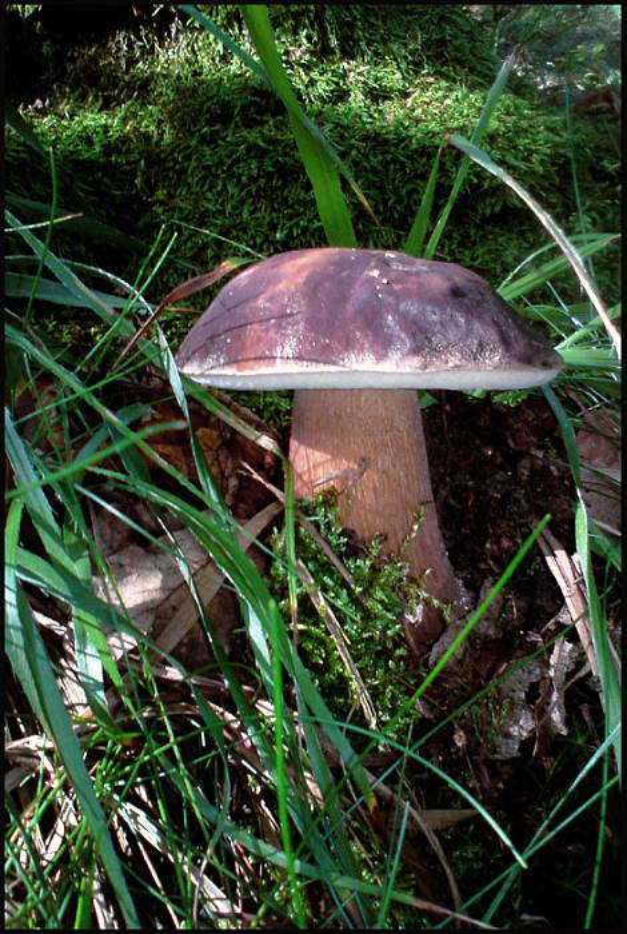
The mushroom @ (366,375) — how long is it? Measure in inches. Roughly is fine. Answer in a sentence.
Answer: Based on the photo, the length of the mushroom @ (366,375) is estimated at 4 inches.
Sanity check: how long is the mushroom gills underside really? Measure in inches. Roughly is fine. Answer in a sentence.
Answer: The longest measurement of the mushroom gills underside is around 4 inches.
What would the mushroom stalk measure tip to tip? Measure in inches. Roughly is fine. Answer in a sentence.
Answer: The longest visible dimension of the mushroom stalk is 3 inches.
